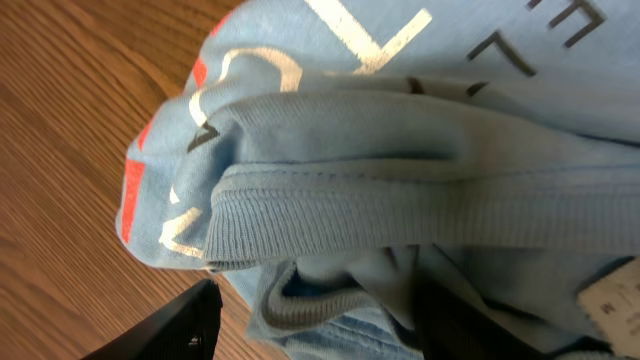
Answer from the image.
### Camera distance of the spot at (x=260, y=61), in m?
The depth is 0.089m.

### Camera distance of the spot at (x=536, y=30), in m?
The depth is 0.073m.

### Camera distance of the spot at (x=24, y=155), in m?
The depth is 0.212m.

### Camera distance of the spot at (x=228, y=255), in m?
The depth is 0.073m.

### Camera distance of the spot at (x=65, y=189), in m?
The depth is 0.202m.

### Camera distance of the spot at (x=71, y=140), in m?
The depth is 0.196m.

